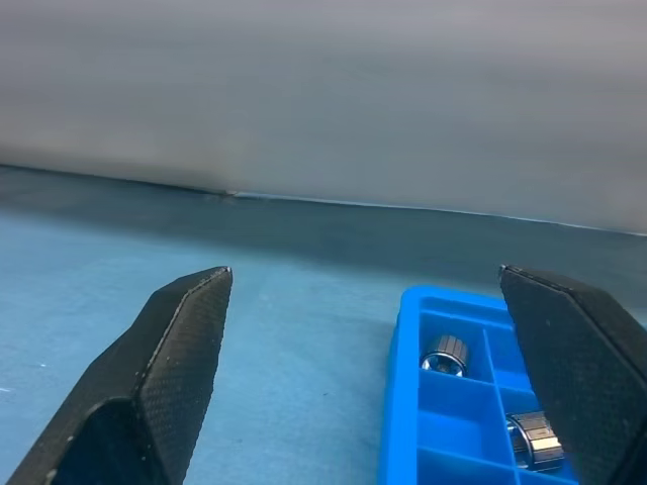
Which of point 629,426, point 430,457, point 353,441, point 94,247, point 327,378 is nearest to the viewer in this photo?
point 629,426

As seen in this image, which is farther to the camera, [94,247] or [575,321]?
[94,247]

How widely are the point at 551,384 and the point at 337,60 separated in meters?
0.470

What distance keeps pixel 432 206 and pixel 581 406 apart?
1.702 feet

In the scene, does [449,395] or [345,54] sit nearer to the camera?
[449,395]

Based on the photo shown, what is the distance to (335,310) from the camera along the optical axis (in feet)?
1.213

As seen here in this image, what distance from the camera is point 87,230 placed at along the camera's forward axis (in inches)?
18.56

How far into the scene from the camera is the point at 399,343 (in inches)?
10.92

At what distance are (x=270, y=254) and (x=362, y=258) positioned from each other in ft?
0.348

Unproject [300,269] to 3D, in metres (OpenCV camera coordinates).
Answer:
(-0.024, 0.025, 0.432)

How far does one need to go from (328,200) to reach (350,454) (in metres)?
0.390

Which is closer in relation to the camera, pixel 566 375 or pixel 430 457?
pixel 566 375

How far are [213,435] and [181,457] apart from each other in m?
0.197

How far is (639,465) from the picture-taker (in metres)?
0.060

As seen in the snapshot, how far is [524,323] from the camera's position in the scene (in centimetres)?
9.0

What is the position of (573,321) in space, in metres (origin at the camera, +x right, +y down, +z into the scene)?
(0.047, 0.014, 0.074)

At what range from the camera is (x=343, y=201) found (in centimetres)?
57.9

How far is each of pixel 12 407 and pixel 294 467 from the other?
0.611 ft

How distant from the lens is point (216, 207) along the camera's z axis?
56.0cm

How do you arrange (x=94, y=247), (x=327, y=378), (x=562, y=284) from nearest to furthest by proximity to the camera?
1. (x=562, y=284)
2. (x=327, y=378)
3. (x=94, y=247)

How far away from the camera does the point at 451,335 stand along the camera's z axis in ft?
1.034

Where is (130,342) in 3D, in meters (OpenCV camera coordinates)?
(-0.033, 0.016, 0.067)

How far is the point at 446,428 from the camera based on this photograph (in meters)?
0.262
